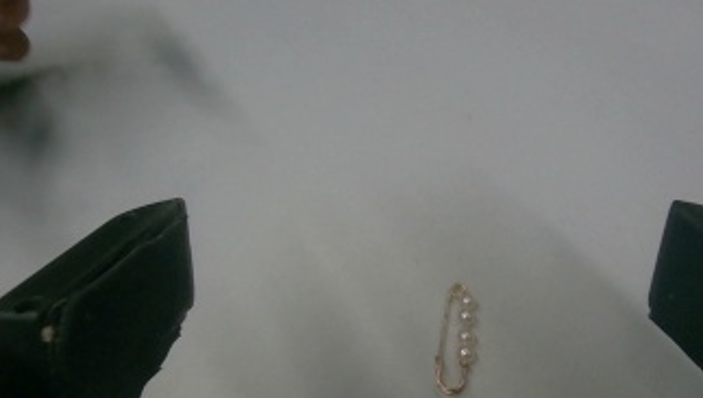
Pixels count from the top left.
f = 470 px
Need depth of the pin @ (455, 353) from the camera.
about 15.3 cm

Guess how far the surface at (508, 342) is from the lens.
about 15.3 cm

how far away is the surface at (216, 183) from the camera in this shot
about 21.6 cm

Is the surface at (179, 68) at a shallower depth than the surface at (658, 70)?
no

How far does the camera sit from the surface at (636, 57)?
about 23.9 cm

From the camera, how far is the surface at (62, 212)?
about 21.6 cm

